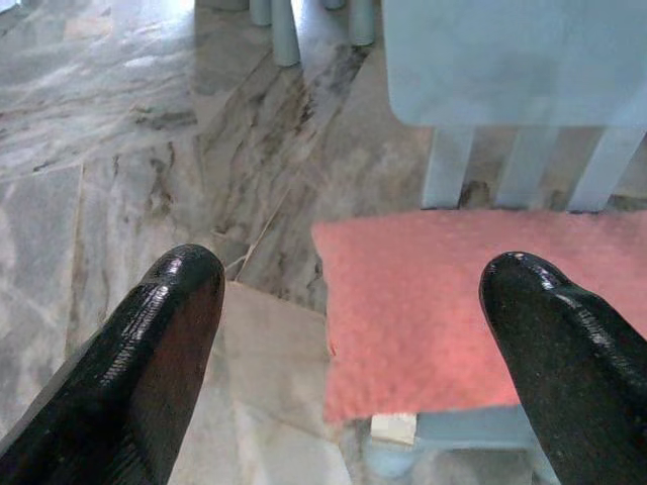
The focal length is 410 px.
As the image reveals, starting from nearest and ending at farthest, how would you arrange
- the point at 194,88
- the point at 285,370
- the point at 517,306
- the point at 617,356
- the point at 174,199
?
the point at 617,356
the point at 517,306
the point at 285,370
the point at 174,199
the point at 194,88

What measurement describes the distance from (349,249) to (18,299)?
0.782m

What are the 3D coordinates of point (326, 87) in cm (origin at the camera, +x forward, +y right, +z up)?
(117.0, -0.7, 44.2)

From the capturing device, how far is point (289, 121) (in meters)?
1.104

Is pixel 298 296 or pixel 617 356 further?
pixel 298 296

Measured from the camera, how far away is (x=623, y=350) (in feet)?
0.207

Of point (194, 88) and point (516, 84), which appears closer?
point (516, 84)

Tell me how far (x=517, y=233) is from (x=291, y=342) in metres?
0.479

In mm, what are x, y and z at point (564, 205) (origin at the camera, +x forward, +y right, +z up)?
(510, 292, 47)

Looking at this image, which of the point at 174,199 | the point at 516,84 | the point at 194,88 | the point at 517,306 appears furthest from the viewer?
the point at 194,88

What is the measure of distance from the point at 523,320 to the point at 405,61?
13.91 inches

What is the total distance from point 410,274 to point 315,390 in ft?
1.299

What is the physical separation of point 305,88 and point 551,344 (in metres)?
1.193

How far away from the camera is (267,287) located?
855 mm

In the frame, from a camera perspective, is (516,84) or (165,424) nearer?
(165,424)

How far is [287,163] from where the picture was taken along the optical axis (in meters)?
1.025

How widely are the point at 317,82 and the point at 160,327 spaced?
47.81 inches

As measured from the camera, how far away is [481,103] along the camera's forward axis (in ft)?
1.346

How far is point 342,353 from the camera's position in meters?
0.427

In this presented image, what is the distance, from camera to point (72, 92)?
1.211 meters

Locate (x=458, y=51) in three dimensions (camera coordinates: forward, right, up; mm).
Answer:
(375, 118, 175)

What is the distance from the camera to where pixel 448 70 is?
38.8 cm

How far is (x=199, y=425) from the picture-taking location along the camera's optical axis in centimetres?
71.9
